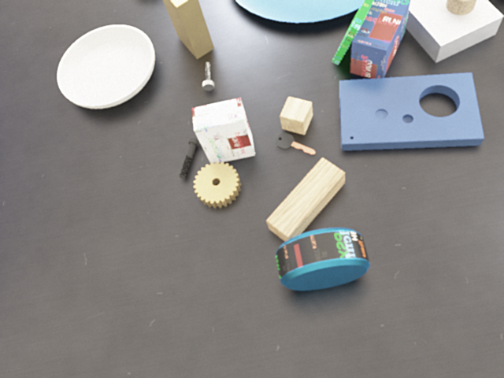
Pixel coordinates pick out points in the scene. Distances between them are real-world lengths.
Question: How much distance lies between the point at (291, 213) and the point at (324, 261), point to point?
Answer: Approximately 9.6 cm

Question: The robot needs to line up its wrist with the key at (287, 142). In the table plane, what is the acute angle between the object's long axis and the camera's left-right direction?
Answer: Approximately 30°

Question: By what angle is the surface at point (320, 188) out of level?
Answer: Approximately 0°

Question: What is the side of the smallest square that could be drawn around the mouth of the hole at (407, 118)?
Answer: Approximately 1.2 cm

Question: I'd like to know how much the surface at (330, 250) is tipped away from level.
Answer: Approximately 10°

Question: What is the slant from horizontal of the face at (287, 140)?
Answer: Approximately 0°

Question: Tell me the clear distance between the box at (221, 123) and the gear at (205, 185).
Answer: Approximately 0.6 cm

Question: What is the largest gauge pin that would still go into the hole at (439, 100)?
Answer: Approximately 4.4 cm

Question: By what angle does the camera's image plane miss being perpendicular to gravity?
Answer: Approximately 27°

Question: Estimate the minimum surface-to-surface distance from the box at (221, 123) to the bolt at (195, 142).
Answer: Approximately 1.1 cm

